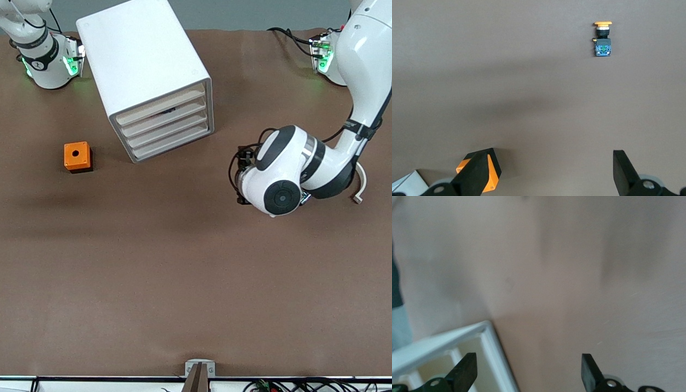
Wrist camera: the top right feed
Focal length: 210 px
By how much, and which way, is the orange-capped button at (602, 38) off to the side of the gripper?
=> Right by 9.9 centimeters
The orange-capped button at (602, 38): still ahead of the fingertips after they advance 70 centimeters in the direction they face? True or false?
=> False
